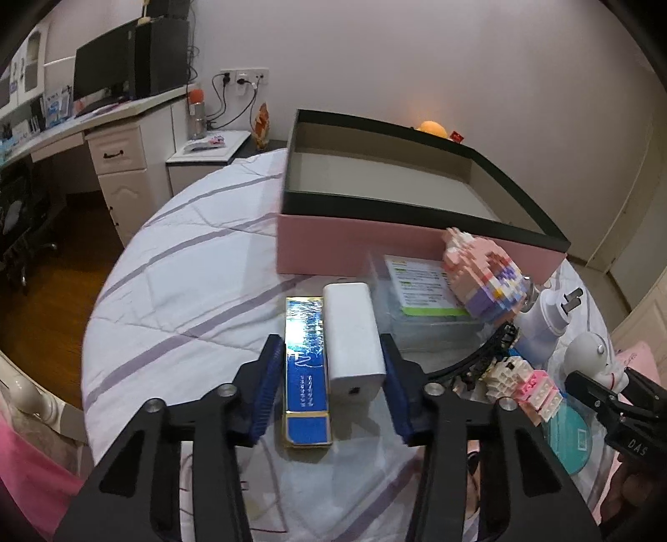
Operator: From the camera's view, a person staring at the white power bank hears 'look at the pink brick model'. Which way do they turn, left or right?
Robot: Right
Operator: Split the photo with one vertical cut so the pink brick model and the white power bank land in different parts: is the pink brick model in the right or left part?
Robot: Right
